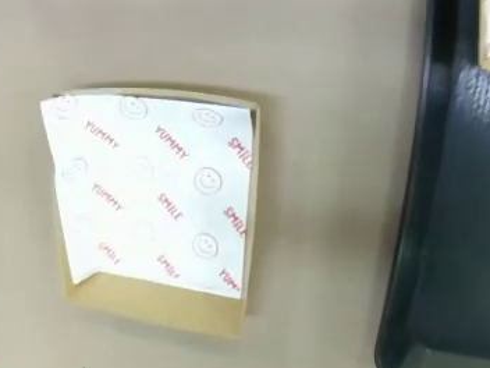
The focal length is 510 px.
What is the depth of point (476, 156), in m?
0.252
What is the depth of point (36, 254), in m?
0.371
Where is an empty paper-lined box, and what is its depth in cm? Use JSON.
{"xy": [153, 208], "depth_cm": 32.7}
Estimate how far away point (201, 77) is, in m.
0.286
